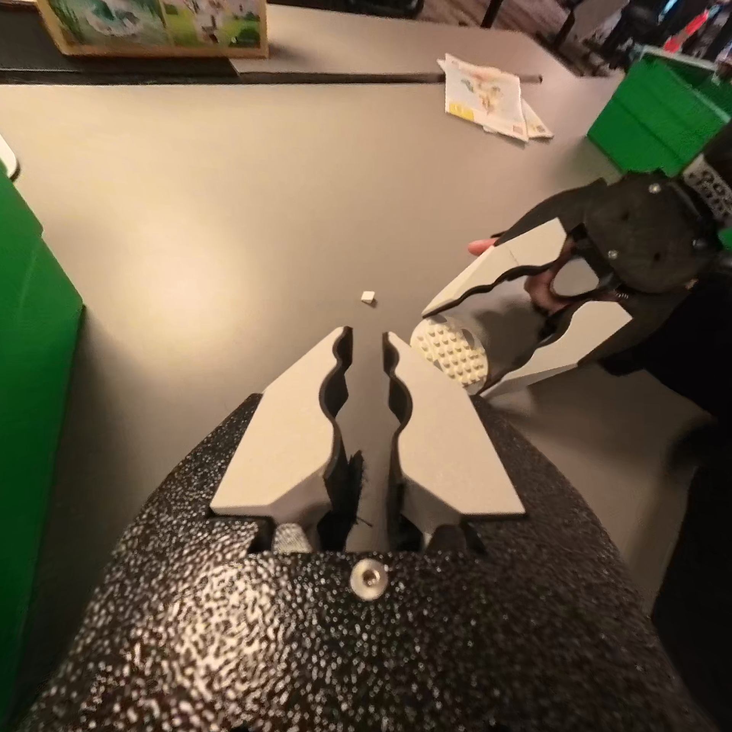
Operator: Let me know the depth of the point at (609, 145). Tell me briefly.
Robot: Roughly 47.7 cm.
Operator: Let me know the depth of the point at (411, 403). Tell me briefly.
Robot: Roughly 9.1 cm.
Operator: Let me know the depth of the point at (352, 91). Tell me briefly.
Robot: Roughly 36.8 cm.
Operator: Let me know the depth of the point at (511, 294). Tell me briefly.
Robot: Roughly 28.7 cm.
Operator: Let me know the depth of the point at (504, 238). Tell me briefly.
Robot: Roughly 20.2 cm.
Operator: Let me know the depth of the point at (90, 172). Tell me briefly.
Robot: Roughly 22.2 cm.
